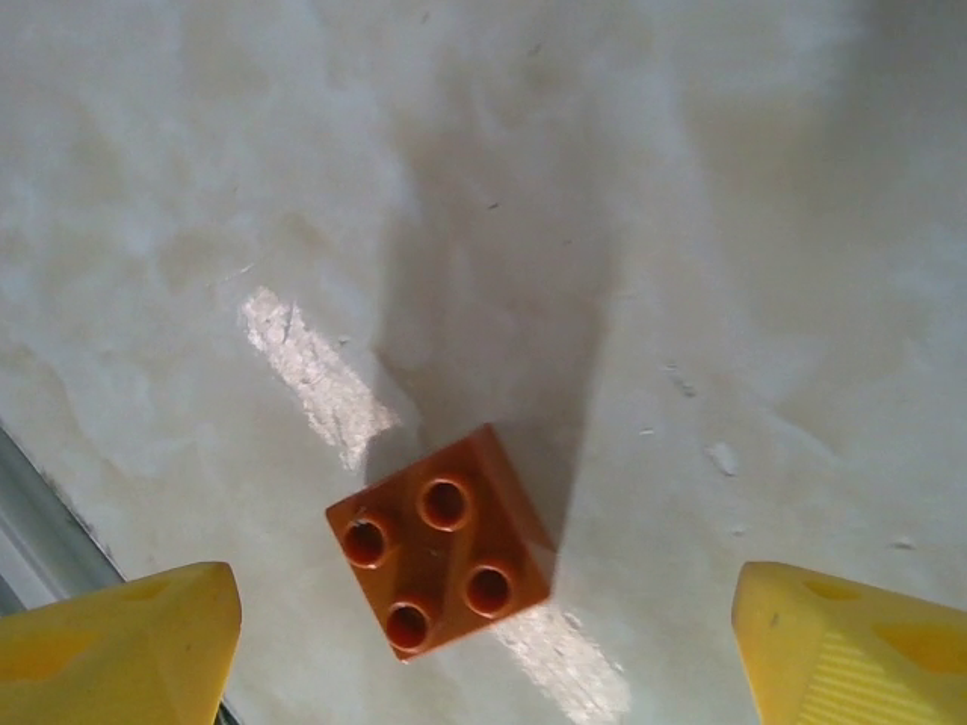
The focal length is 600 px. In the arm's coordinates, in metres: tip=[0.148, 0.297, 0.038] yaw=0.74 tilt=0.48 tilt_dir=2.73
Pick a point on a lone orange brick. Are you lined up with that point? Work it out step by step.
Lone orange brick: pixel (441, 561)
Spot straight below the gripper: (494, 580)
Offset right in the image ≈ -0.009 m
Offset up in the image ≈ 0.002 m
Image right, in the arm's axes = (cos(yaw), sin(yaw)) = (cos(0.74), sin(0.74)) = (0.738, 0.674)
Image up, in the arm's axes = (-sin(yaw), cos(yaw)) = (-0.674, 0.738)
Move = offset right × image right + offset up × image up = -0.009 × (0.738, 0.674) + 0.002 × (-0.674, 0.738) = (-0.008, -0.005) m
Goal = tip + move = (0.148, 0.297) + (-0.008, -0.005) = (0.140, 0.292) m
Distance to move = √((-0.008)² + (-0.005)²) = 0.009 m
Lined up (within 0.02 m)? 0.009 < 0.02, so yes
